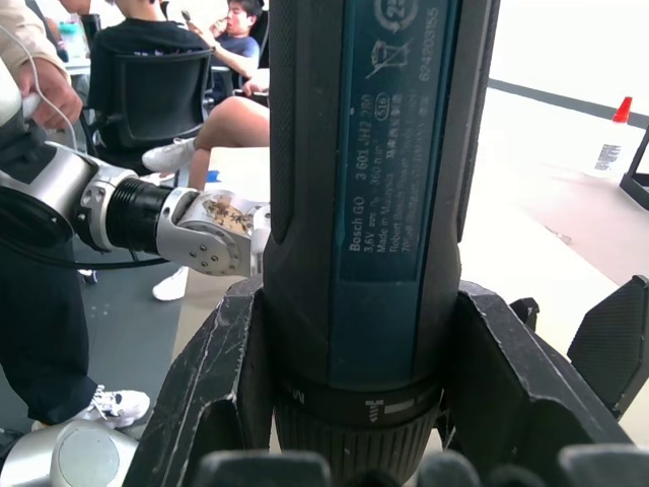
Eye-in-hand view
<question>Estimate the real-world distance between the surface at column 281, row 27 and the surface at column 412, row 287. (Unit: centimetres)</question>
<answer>roughly 4.5 cm</answer>
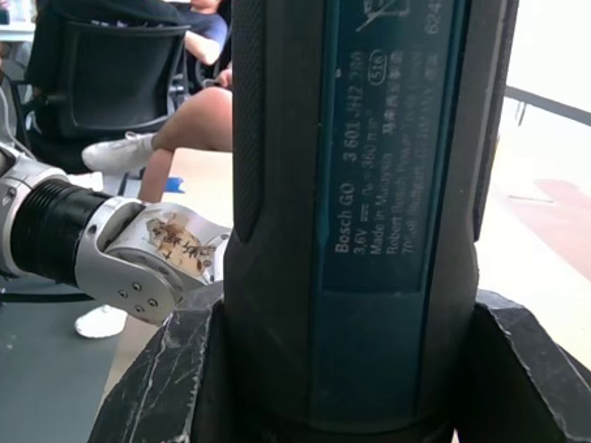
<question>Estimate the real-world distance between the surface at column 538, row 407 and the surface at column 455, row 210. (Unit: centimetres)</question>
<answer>roughly 2.5 cm</answer>
